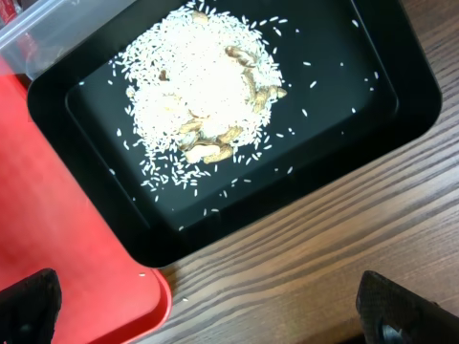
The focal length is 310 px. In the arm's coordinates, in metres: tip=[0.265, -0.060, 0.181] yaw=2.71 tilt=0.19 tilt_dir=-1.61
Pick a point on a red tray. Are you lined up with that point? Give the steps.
Red tray: pixel (4, 221)
Going straight down, the gripper lands at: (224, 158)
Error right in the picture ≈ -0.229 m
Error up in the picture ≈ -0.075 m
Picture right, in the arm's axes = (cos(yaw), sin(yaw)) = (cos(2.71), sin(2.71)) = (-0.908, 0.418)
Picture up, in the arm's axes = (-sin(yaw), cos(yaw)) = (-0.418, -0.908)
Move = error right · picture right + error up · picture up = -0.229 · (-0.908, 0.418) + (-0.075) · (-0.418, -0.908) = (0.239, -0.028) m
Goal = tip + move = (0.265, -0.060) + (0.239, -0.028) = (0.504, -0.088) m
Distance to move = √(0.239² + (-0.028)²) = 0.241 m
Lined up (within 0.02 m)? 0.241 ≥ 0.02, so no
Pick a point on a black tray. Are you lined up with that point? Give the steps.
Black tray: pixel (341, 139)
Going straight down, the gripper lands at: (224, 158)
Error right in the picture ≈ 0.099 m
Error up in the picture ≈ 0.019 m
Picture right, in the arm's axes = (cos(yaw), sin(yaw)) = (cos(2.71), sin(2.71)) = (-0.908, 0.418)
Picture up, in the arm's axes = (-sin(yaw), cos(yaw)) = (-0.418, -0.908)
Move = error right · picture right + error up · picture up = 0.099 · (-0.908, 0.418) + 0.019 · (-0.418, -0.908) = (-0.098, 0.024) m
Goal = tip + move = (0.265, -0.060) + (-0.098, 0.024) = (0.167, -0.036) m
Distance to move = √((-0.098)² + 0.024²) = 0.101 m
Lined up (within 0.02 m)? 0.101 ≥ 0.02, so no
